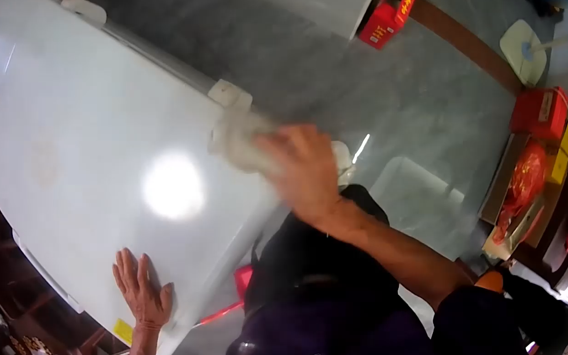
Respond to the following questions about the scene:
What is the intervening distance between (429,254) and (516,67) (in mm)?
1477

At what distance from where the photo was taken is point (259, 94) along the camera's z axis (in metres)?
1.197

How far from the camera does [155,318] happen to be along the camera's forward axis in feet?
1.506

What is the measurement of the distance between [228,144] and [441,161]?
1331mm

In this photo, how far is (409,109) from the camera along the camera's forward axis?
1.236 m

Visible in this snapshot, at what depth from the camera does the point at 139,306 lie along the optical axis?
45.7cm

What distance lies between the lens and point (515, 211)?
1042 millimetres

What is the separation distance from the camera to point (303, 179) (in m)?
0.353

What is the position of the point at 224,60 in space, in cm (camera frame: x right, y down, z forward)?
(-26.7, -52.8, 117.7)

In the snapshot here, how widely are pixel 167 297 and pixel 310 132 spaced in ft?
1.335

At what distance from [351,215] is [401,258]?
0.306 ft

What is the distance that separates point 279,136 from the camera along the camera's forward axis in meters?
0.366

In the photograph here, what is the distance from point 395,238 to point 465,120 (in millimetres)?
1222

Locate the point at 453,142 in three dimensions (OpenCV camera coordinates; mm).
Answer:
(887, -164, 1278)

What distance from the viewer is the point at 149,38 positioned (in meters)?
1.210

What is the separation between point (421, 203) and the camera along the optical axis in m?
1.404

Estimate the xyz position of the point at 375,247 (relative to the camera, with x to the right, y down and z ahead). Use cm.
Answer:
(12.0, 9.4, 35.3)
